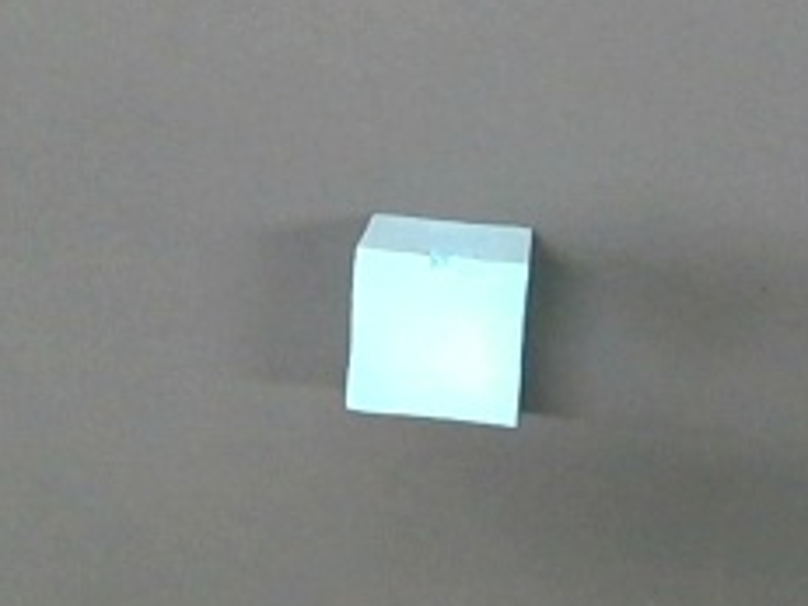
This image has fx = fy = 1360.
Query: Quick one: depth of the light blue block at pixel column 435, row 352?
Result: roughly 46.7 cm
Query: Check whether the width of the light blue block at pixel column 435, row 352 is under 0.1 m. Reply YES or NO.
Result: YES
